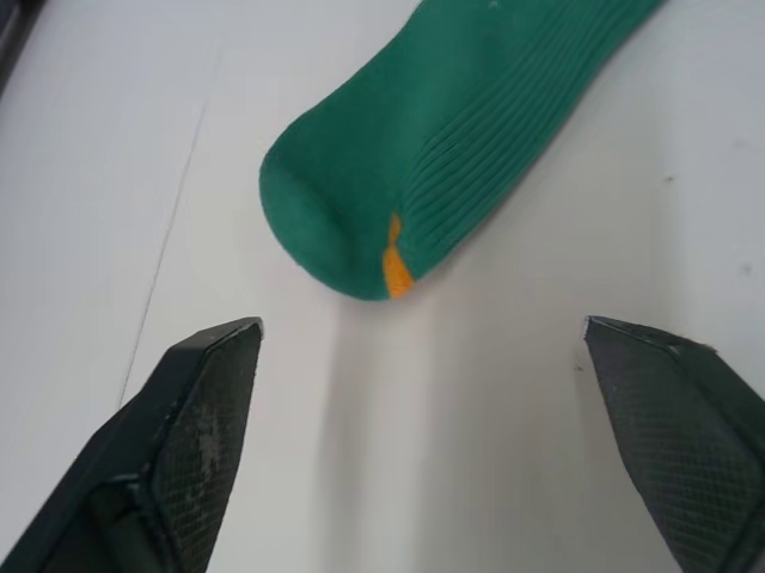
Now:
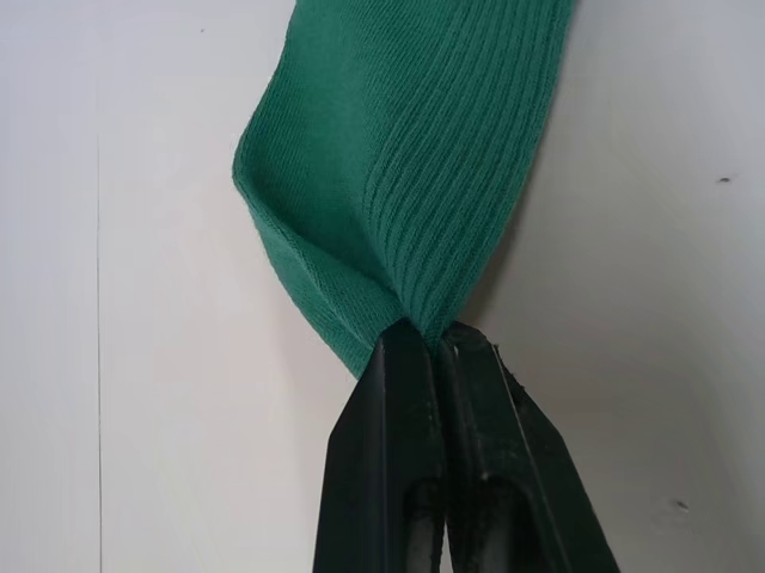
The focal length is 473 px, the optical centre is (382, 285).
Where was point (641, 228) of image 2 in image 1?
[620, 212]
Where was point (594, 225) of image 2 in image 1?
[587, 202]
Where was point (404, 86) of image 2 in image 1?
[476, 66]
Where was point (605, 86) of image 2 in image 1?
[622, 105]
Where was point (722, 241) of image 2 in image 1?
[674, 233]
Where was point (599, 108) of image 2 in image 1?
[613, 119]
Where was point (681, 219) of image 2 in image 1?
[651, 211]
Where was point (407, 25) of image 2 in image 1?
[489, 24]
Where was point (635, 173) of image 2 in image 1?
[626, 172]
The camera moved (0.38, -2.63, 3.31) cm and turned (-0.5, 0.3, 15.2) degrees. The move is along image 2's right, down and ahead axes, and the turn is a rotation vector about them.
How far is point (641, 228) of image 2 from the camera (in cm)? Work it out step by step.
Same point in image 1: (620, 212)
Lens distortion: small
Without the rotation = (620, 212) rotated by (0.5, -0.3, -15.2) degrees = (589, 148)
Shift in y = 148 - 228 = -80 px
Pixels from centre = 148 - 285 = -137 px
Depth = (focal length × move down - pixels from centre × move ahead) / shift = (473 × (-2.63) - (-137) × 3.31) / (-80) = (-1243.99 - (-453.47)) / (-80) = -790.52 / (-80) = 9.9 cm
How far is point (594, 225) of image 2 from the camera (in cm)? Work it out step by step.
Same point in image 1: (587, 202)
Lens distortion: small
Without the rotation = (587, 202) rotated by (0.5, -0.3, -15.2) degrees = (555, 147)
Shift in y = 147 - 225 = -78 px
Pixels from centre = 147 - 285 = -138 px
Depth = (focal length × move down - pixels from centre × move ahead) / shift = (473 × (-2.63) - (-138) × 3.31) / (-78) = (-1243.99 - (-456.78)) / (-78) = -787.21 / (-78) = 10.1 cm
